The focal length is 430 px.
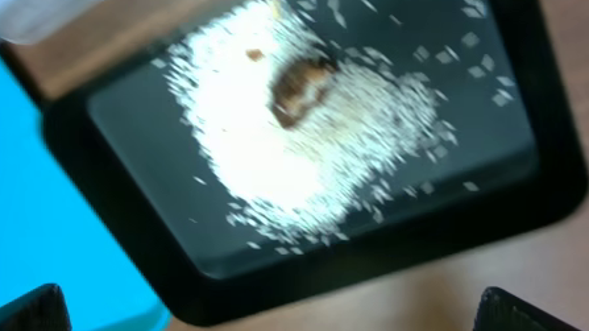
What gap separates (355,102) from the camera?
25.7 cm

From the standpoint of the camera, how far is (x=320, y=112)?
0.857ft

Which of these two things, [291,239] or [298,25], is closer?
[298,25]

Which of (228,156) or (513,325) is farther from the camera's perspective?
(228,156)

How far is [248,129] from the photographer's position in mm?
271

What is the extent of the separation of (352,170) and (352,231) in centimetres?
4.7

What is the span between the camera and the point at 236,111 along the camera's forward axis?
266 mm

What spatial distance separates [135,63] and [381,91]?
0.151m

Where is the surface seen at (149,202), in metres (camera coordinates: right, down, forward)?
(-0.105, 0.027, 0.304)

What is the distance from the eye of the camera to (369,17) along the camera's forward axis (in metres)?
0.235

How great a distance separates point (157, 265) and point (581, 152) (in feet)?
0.865

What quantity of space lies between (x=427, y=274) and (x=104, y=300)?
0.262 m

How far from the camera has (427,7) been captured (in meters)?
0.230

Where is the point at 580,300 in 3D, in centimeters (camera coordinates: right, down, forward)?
(19.8, 9.3, 30.9)

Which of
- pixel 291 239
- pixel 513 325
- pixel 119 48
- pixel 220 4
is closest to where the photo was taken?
pixel 513 325

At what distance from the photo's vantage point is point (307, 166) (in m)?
0.279

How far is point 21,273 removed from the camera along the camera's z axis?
0.353 metres

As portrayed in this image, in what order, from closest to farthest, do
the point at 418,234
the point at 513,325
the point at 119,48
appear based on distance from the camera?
the point at 513,325 < the point at 119,48 < the point at 418,234

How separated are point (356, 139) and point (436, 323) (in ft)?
0.543

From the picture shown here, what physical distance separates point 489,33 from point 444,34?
0.91 inches

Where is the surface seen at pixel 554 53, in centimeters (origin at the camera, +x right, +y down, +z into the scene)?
(11.8, -5.1, 19.8)

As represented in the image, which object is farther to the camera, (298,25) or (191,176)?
(191,176)

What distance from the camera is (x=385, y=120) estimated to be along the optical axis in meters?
0.260
